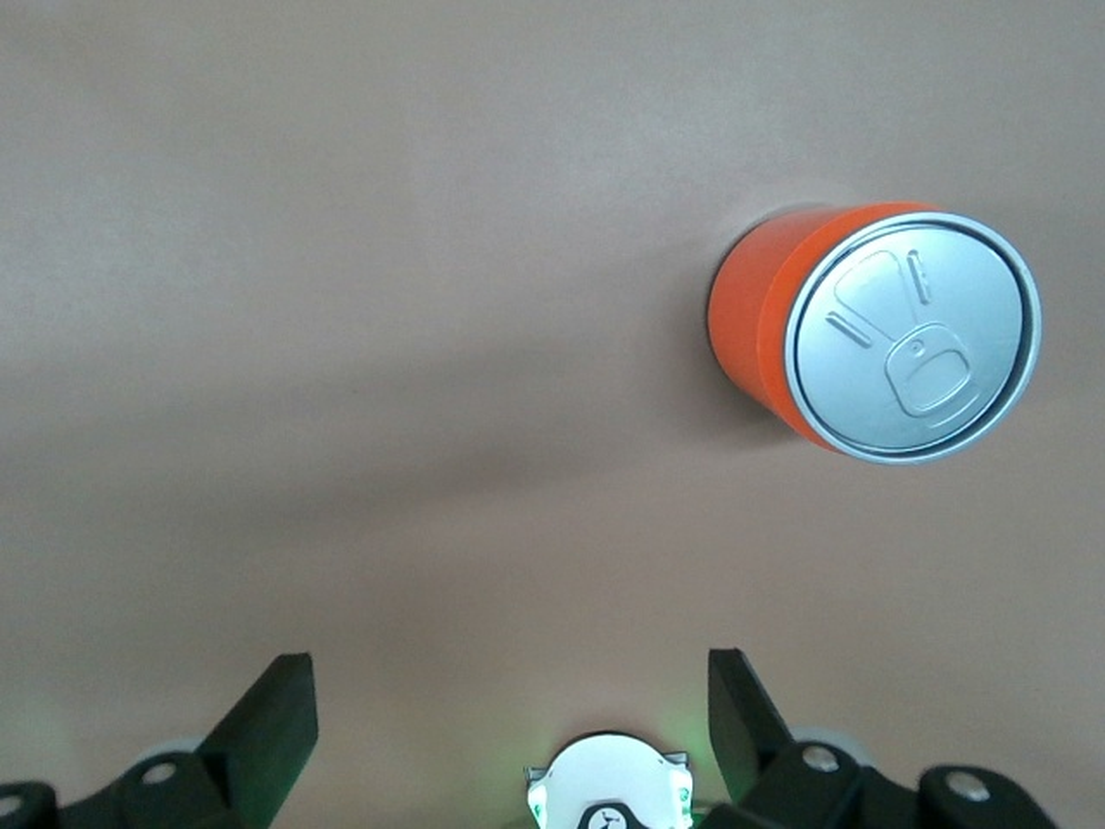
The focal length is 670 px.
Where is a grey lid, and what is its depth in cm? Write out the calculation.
Pixel: (915, 323)
Endpoints: (786, 337), (1038, 337)
Span in pixels = 1038 - 786 = 252 px
Real span: about 16.3 cm
Depth = focal length * real span / span in pixels = 670 * 16.3 / 252 = 43.3 cm
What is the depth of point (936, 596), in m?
0.697
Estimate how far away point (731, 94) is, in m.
0.572
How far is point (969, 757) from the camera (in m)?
0.750
